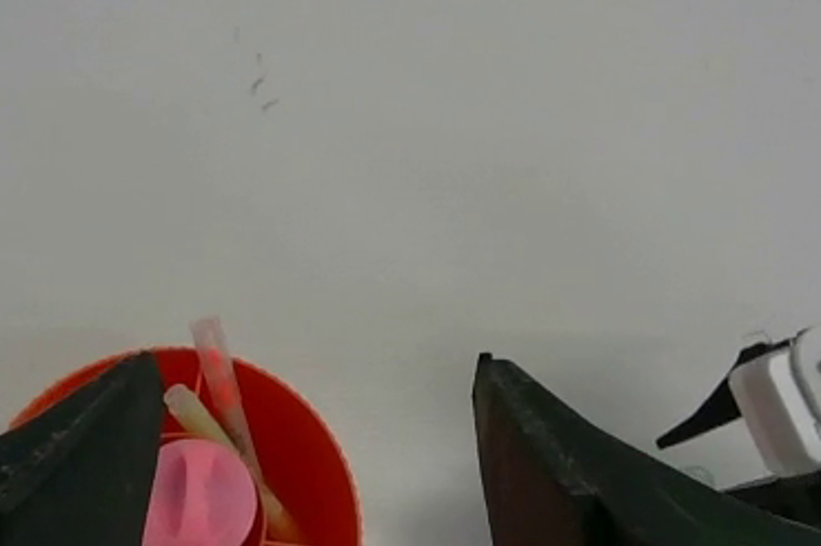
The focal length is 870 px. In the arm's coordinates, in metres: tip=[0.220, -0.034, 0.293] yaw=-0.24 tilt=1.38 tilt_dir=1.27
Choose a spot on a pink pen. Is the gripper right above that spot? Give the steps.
Pink pen: pixel (216, 371)
Spot straight below the gripper: (207, 543)
Error right in the image ~ 0.005 m
Error up in the image ~ 0.079 m
Image right, in the arm's axes = (cos(yaw), sin(yaw)) = (cos(-0.24), sin(-0.24)) = (0.971, -0.238)
Image up, in the arm's axes = (-sin(yaw), cos(yaw)) = (0.238, 0.971)
Move = error right * image right + error up * image up = 0.005 * (0.971, -0.238) + 0.079 * (0.238, 0.971) = (0.024, 0.076) m
Target = tip + move = (0.220, -0.034) + (0.024, 0.076) = (0.244, 0.042) m
Length of the move = sqrt(0.024**2 + 0.076**2) = 0.080 m
Lined up (within 0.02 m)? 0.080 >= 0.02, so no
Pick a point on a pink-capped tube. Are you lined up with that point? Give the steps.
Pink-capped tube: pixel (198, 507)
Spot straight below the gripper: (207, 543)
Error right in the image ~ -0.004 m
Error up in the image ~ 0.010 m
Image right, in the arm's axes = (cos(yaw), sin(yaw)) = (cos(-0.24), sin(-0.24)) = (0.971, -0.238)
Image up, in the arm's axes = (-sin(yaw), cos(yaw)) = (0.238, 0.971)
Move = error right * image right + error up * image up = -0.004 * (0.971, -0.238) + 0.010 * (0.238, 0.971) = (-0.002, 0.011) m
Target = tip + move = (0.220, -0.034) + (-0.002, 0.011) = (0.218, -0.023) m
Length of the move = sqrt((-0.002)**2 + 0.011**2) = 0.011 m
Lined up (within 0.02 m)? 0.011 < 0.02, so yes
